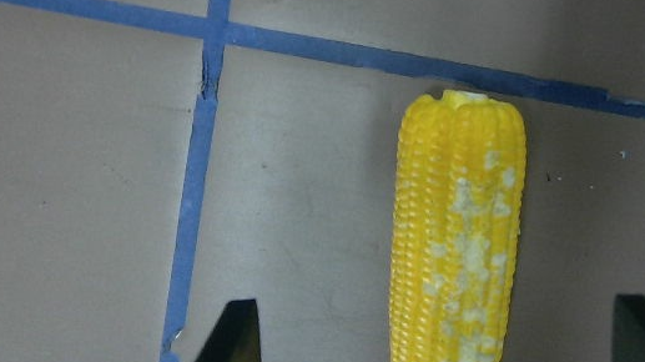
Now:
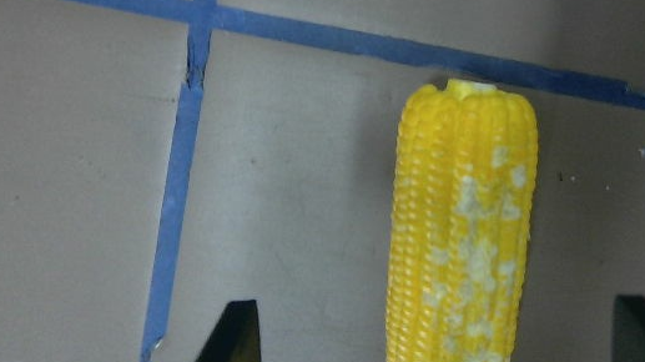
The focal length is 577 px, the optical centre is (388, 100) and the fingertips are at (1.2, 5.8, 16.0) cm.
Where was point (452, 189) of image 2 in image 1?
[448, 190]
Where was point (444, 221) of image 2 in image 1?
[442, 218]
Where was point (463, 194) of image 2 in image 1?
[458, 194]
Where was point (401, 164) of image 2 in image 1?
[401, 167]
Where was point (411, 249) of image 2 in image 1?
[411, 243]
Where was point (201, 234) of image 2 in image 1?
[217, 233]
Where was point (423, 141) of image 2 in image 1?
[422, 147]
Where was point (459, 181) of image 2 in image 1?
[455, 182]
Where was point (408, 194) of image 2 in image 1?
[408, 194]
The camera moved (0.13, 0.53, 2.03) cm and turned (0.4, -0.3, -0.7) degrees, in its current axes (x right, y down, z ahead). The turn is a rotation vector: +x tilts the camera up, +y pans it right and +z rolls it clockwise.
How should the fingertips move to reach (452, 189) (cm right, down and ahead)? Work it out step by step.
Same point in image 1: (448, 190)
Lens distortion: small
Without the rotation = (448, 190) rotated by (-0.4, 0.3, 0.7) degrees = (450, 195)
Shift in y = 195 - 189 = 6 px, too small to triangulate
Depth ≈ 19.5 cm
Right of the camera = (x - centre x) × depth / focal length = (452 - 388) × 19.5 / 577 = 2.2 cm
Down from the camera = (y - centre y) × depth / focal length = (189 - 100) × 19.5 / 577 = 3.0 cm
From the fingertips = (right, down, depth) - fingertips = (2.2, 3.0, 19.5) - (1.2, 5.8, 16.0) = (1.0, -2.8, 3.5) cm
Is that point where the fingertips would close? no
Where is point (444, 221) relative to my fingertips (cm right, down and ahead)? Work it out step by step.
Same point in image 1: (442, 218)
Lens distortion: small
Without the rotation = (442, 218) rotated by (-0.4, 0.3, 0.7) degrees = (444, 223)
Shift in y = 223 - 221 = 2 px, too small to triangulate
Depth ≈ 19.6 cm
Right of the camera = (x - centre x) × depth / focal length = (444 - 388) × 19.6 / 577 = 1.9 cm
Down from the camera = (y - centre y) × depth / focal length = (221 - 100) × 19.6 / 577 = 4.1 cm
From the fingertips = (right, down, depth) - fingertips = (1.9, 4.1, 19.6) - (1.2, 5.8, 16.0) = (0.7, -1.7, 3.6) cm
Is that point where the fingertips would close? no
